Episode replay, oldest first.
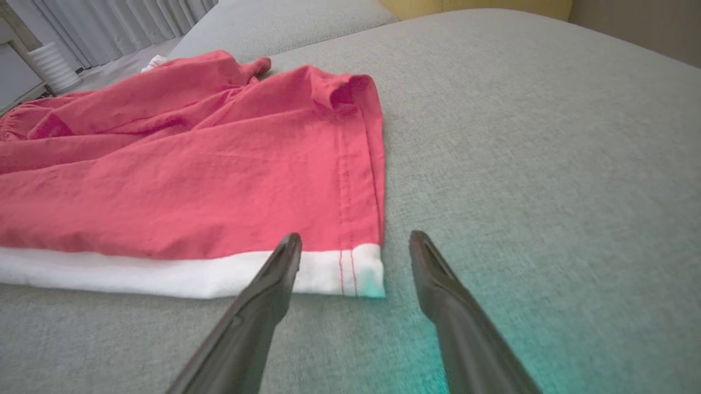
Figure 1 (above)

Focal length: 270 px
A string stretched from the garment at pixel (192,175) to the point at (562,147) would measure 0.20 m.
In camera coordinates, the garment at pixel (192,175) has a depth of 0.15 m.
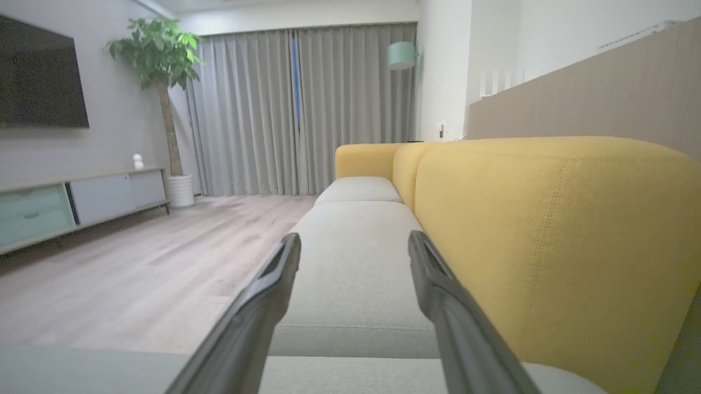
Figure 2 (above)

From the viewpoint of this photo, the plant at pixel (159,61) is 2.57 m away.
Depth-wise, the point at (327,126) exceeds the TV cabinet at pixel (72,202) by 1.64 m.
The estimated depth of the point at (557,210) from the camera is 0.40 m.
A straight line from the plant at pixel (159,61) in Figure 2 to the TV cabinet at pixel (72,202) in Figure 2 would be 1.63 m long.
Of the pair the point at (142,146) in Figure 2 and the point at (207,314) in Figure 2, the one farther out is the point at (142,146) in Figure 2.
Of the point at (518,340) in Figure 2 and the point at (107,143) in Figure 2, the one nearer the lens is the point at (518,340) in Figure 2.
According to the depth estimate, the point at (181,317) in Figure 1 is 0.12 m from the camera.
